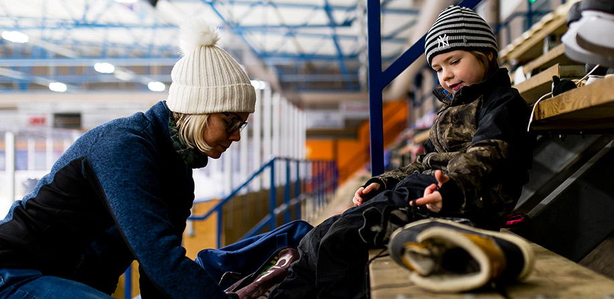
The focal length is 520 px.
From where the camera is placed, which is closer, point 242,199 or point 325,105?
point 242,199

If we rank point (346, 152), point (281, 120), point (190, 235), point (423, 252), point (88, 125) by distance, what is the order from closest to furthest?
point (423, 252) < point (190, 235) < point (281, 120) < point (88, 125) < point (346, 152)

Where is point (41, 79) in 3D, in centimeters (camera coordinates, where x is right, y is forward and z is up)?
(-844, 1699, 223)

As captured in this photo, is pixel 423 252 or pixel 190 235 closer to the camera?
pixel 423 252

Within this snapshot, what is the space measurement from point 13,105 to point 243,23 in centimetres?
1037

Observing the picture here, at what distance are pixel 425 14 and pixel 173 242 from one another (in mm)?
6398

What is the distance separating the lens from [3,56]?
55.4 ft

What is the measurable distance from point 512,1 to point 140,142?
19.7 ft

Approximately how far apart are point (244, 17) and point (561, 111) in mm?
10284

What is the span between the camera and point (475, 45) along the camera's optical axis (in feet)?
4.55

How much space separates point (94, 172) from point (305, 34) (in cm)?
1208

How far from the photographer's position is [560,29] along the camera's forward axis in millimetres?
2449

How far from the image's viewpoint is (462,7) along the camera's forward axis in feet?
4.87

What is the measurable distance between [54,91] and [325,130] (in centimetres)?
983

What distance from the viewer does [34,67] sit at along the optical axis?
20.2 metres

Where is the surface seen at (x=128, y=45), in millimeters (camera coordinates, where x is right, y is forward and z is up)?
(-4802, 14260, 2831)

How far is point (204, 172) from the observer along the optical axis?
27.3 ft

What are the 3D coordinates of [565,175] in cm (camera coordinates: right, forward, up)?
(92, 183, -9)

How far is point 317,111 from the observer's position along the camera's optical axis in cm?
1963

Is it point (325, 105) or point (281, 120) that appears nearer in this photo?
point (281, 120)

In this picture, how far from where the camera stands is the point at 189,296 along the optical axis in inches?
46.5

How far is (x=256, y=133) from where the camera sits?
8.67 meters

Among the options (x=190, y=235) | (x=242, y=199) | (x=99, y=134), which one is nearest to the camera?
(x=99, y=134)
